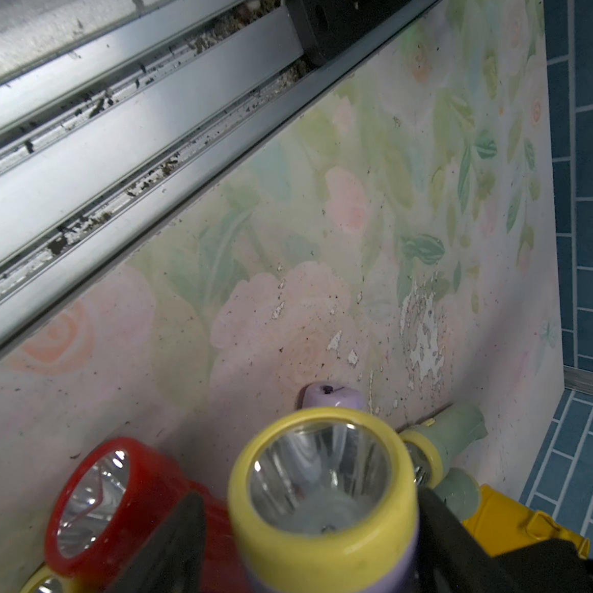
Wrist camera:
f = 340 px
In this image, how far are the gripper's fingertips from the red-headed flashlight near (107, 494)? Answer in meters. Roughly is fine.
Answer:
Approx. 0.08 m.
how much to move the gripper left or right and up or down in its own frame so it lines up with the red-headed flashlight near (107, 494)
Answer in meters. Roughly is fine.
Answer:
0.07 m to the left; 0.03 m down.
